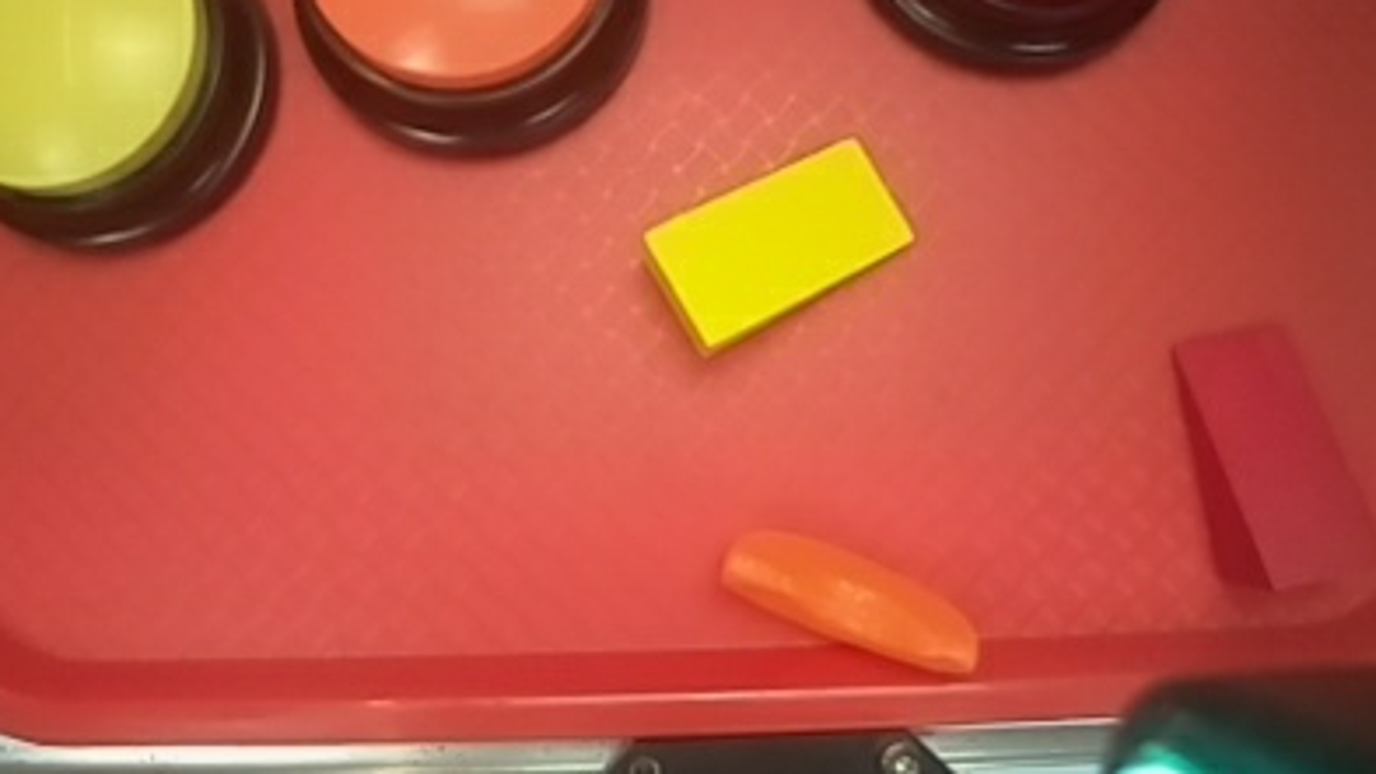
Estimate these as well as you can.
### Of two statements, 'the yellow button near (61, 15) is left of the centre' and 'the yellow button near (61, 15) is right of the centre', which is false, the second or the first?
The second.

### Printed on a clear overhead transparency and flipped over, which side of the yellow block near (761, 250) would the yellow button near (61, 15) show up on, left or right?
Right.

